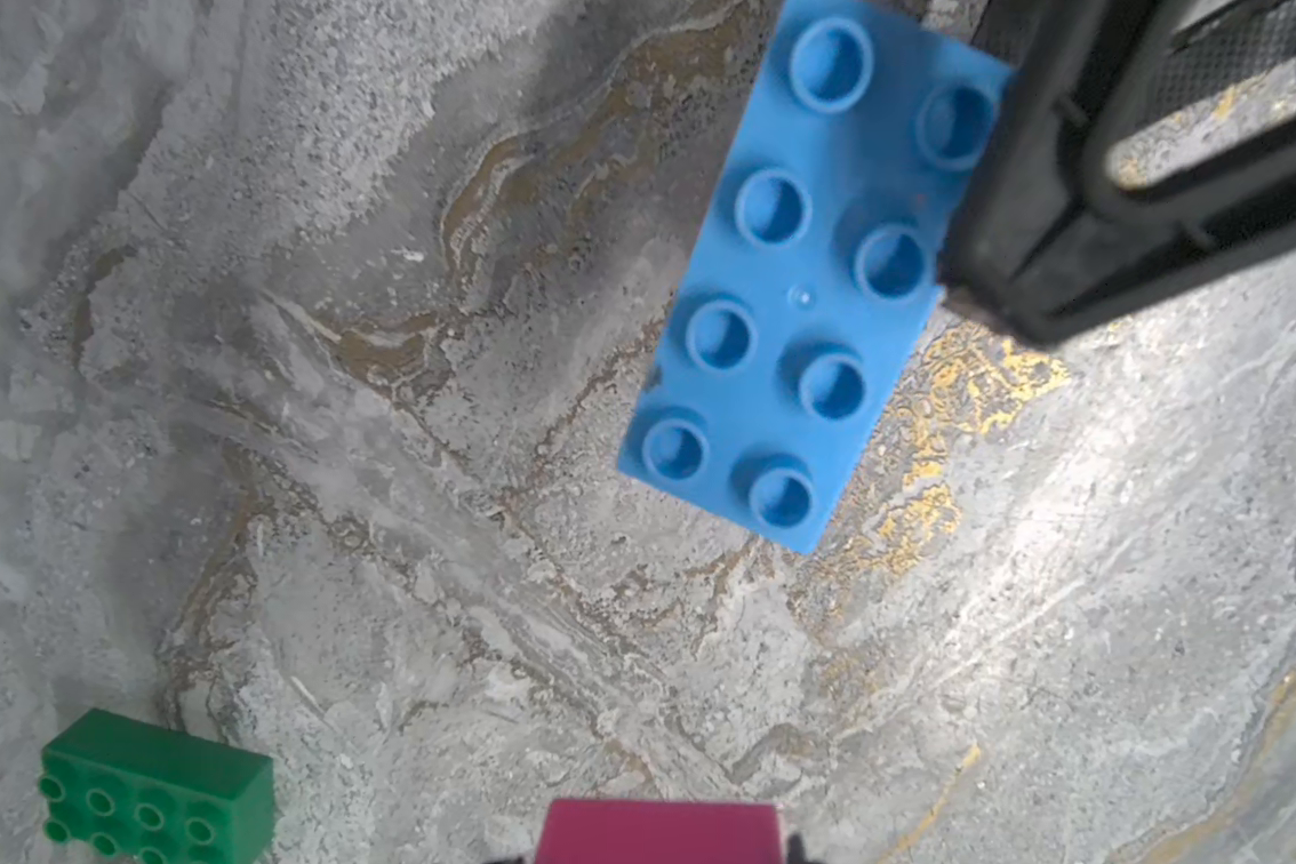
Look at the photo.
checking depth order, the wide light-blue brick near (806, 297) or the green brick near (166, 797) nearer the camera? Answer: The wide light-blue brick.
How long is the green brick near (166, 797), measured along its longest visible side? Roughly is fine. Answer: Best guess, 3 in.
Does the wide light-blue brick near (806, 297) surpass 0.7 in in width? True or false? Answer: True
